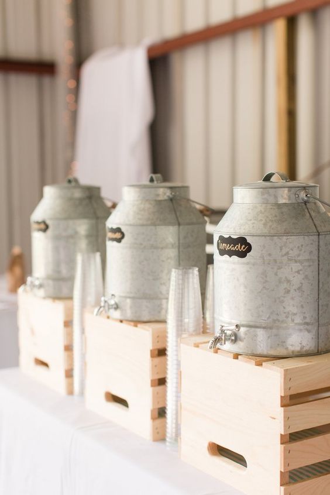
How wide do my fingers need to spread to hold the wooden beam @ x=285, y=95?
0.08 m

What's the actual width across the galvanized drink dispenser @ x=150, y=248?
0.26 m

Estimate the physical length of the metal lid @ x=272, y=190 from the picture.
0.19 m

